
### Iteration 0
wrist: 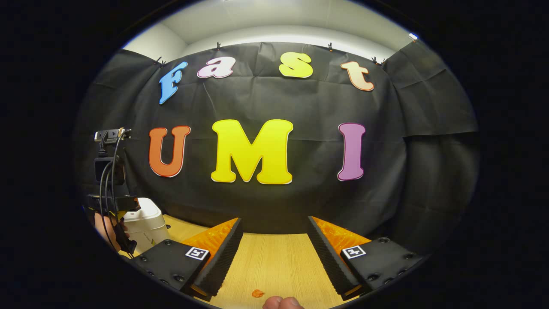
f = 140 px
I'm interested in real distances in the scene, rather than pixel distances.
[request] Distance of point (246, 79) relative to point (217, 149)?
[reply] The actual distance between point (217, 149) and point (246, 79) is close to 41.9 centimeters.
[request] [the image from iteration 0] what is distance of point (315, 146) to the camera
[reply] Seen from the camera, point (315, 146) lies at a depth of 56.6 centimeters.

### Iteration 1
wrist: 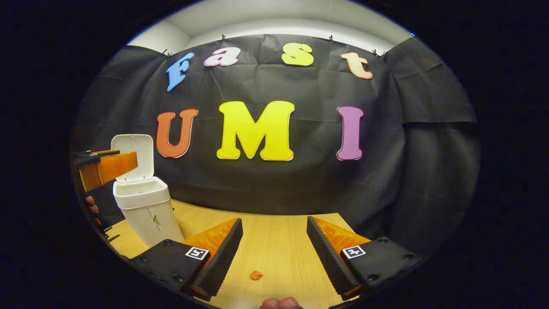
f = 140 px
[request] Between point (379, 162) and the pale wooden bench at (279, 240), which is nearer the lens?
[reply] Of the pale wooden bench at (279, 240) and point (379, 162), nearest the camera position is the pale wooden bench at (279, 240).

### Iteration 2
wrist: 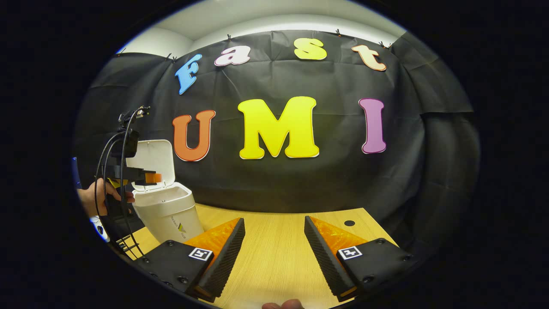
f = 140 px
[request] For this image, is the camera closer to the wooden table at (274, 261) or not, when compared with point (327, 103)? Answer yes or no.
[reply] Yes
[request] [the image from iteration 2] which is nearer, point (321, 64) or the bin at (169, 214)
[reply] Of the bin at (169, 214) and point (321, 64), the one nearer the lens is the bin at (169, 214).
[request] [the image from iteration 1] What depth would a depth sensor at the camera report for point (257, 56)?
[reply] Relative to the camera, point (257, 56) sits at a depth of 57.0 centimeters.
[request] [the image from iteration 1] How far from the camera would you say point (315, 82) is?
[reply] Relative to the camera, point (315, 82) sits at a depth of 58.2 centimeters.
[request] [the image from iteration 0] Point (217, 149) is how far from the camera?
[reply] The photo places point (217, 149) at a depth of 55.8 centimeters.
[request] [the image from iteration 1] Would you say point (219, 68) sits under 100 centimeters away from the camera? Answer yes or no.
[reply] Yes
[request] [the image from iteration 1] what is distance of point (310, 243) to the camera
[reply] The camera sees point (310, 243) at a depth of 46.7 centimeters.
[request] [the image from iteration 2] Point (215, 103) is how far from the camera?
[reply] The camera's distance to point (215, 103) comes out to 60.2 centimeters.
